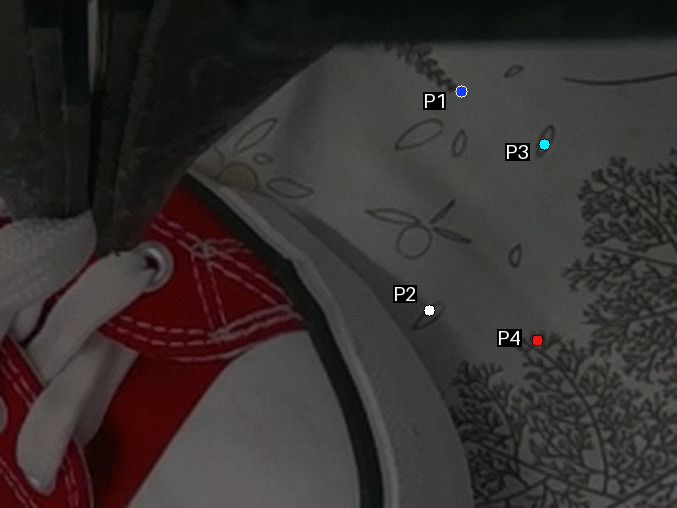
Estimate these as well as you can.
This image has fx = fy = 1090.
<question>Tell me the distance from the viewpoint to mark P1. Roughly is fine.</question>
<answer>22 cm</answer>
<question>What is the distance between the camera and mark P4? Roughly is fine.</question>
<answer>21 cm</answer>
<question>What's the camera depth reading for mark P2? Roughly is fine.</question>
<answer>22 cm</answer>
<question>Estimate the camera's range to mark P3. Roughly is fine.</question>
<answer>22 cm</answer>
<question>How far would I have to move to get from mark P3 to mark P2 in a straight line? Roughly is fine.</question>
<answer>4 cm</answer>
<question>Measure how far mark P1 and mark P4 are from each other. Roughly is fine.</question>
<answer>5 cm</answer>
